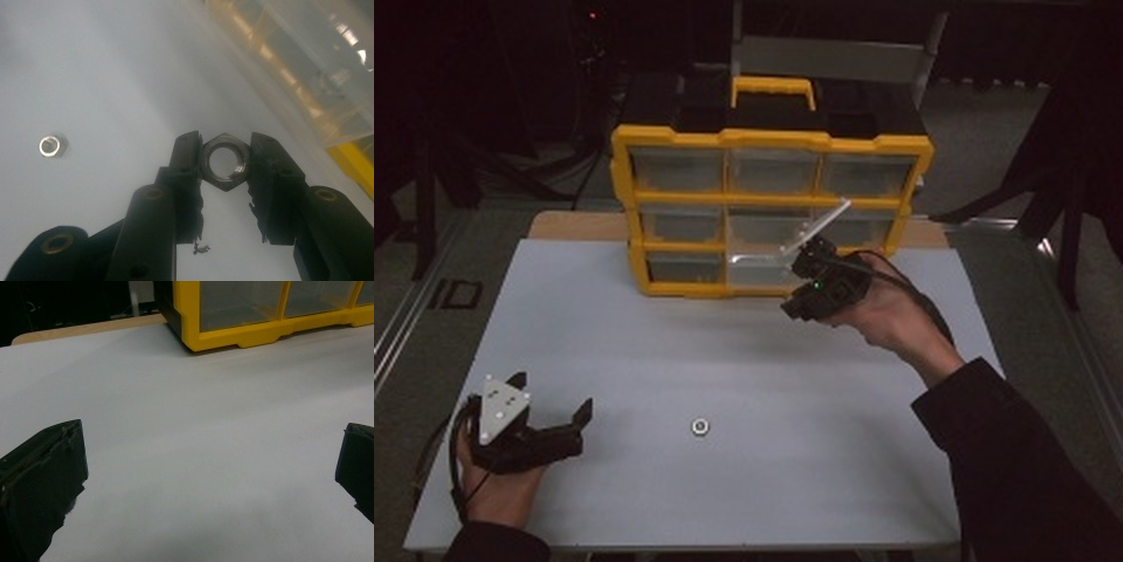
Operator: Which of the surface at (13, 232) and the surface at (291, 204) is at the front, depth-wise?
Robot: the surface at (291, 204)
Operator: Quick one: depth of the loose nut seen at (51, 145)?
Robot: 27.0 centimetres
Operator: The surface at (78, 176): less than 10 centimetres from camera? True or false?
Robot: false
